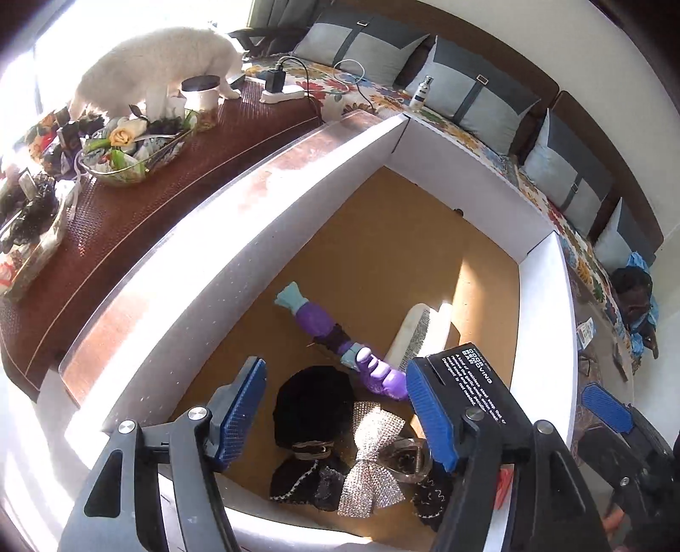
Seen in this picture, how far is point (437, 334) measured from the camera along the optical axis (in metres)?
0.234

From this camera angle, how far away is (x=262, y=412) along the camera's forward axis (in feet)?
0.588

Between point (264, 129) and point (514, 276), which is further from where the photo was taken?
point (264, 129)

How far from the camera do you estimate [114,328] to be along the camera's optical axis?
0.172m

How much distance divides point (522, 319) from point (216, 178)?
1.820 feet

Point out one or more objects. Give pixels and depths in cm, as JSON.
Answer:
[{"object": "white tube", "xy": [420, 331], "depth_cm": 23.1}, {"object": "purple toy", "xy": [340, 339], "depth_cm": 19.7}, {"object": "glittery bow", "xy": [374, 463], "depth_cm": 13.9}, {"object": "white box", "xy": [264, 237], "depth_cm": 15.1}, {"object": "cluttered side table", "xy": [140, 199], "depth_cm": 31.9}, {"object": "black pouch", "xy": [314, 403], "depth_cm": 16.6}]

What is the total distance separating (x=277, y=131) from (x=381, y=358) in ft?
1.868

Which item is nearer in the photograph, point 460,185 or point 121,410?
point 121,410

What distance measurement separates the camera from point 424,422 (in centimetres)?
8.5

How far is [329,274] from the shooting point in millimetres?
252

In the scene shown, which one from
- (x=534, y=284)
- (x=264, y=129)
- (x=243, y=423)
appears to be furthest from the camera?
(x=264, y=129)

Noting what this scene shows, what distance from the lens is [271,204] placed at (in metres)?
0.151

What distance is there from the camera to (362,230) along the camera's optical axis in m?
0.293

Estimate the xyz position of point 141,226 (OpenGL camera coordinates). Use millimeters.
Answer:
(-296, 105, -316)

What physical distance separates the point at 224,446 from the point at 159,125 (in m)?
0.543

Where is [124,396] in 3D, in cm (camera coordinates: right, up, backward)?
(-9.5, -4.7, -8.5)

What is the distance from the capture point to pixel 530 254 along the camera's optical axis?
0.341m

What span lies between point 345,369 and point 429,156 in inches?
12.84
